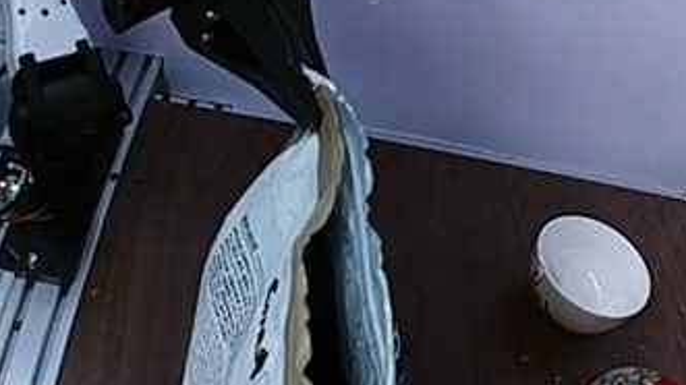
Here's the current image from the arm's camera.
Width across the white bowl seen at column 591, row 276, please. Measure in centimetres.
About 11.5 cm.
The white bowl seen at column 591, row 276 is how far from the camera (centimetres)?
About 66.1 cm.
